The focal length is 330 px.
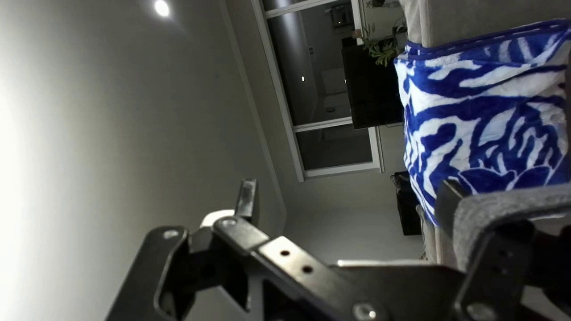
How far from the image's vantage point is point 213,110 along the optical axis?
344.1 cm

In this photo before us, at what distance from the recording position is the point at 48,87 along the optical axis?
1676 millimetres

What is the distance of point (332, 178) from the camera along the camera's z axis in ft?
15.381

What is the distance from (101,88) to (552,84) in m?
2.195

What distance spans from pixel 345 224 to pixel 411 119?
359.2 cm

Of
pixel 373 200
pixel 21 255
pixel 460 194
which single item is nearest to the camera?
pixel 460 194

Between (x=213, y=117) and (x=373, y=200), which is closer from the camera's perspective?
(x=213, y=117)

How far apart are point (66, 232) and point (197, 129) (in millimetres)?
1590

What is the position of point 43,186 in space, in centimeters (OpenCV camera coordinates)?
(-117.9, 12.2, 158.2)

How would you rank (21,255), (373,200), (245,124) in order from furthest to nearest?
(373,200) > (245,124) > (21,255)

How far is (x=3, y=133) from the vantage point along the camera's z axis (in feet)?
4.722

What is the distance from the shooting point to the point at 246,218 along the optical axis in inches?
4.84

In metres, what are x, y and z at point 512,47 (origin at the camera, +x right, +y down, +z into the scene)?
(0.591, -0.298, 0.860)

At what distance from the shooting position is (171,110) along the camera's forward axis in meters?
2.711

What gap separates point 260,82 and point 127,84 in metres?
2.432

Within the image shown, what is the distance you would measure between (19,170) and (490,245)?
6.182 feet

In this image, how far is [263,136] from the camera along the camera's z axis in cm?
471.9

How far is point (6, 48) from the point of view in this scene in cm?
149.9

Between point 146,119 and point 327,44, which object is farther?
point 327,44

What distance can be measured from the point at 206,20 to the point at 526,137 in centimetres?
340.9

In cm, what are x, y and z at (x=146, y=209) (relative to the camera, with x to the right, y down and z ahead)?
(-97.4, 33.2, 226.0)

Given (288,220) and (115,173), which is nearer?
(115,173)

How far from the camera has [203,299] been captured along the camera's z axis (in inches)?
111.51
